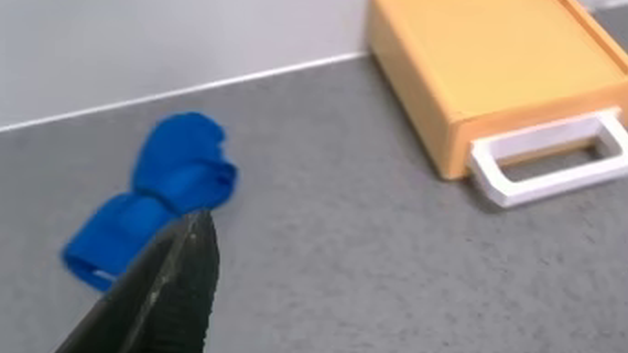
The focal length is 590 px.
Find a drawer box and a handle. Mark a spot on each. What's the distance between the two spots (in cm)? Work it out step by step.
Drawer box: at (519, 83), depth ~ 52.5 cm
Handle: at (599, 123), depth ~ 54.0 cm
Gap across the image ~ 8.4 cm
Depth gap = 54.0 - 52.5 = 1.5 cm
Distance = sqrt(gap across the image**2 + depth gap**2) = sqrt(8.4**2 + 1.5**2) = 8.5 cm
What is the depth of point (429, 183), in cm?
54.9
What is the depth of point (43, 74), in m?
0.544
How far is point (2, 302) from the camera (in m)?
0.464
